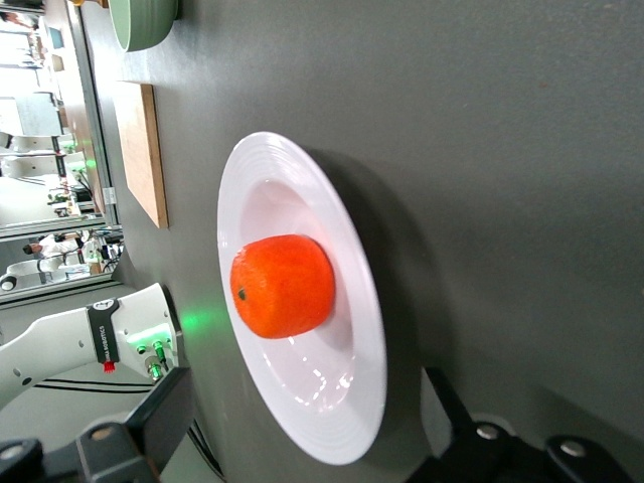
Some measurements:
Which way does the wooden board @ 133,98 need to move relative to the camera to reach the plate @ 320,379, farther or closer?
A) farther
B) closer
B
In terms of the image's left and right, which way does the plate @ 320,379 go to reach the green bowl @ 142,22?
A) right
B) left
B
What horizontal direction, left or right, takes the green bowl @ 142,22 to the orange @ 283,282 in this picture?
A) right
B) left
A
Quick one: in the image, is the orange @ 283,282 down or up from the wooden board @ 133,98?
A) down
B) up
A
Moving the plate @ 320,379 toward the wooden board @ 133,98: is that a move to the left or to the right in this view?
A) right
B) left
B
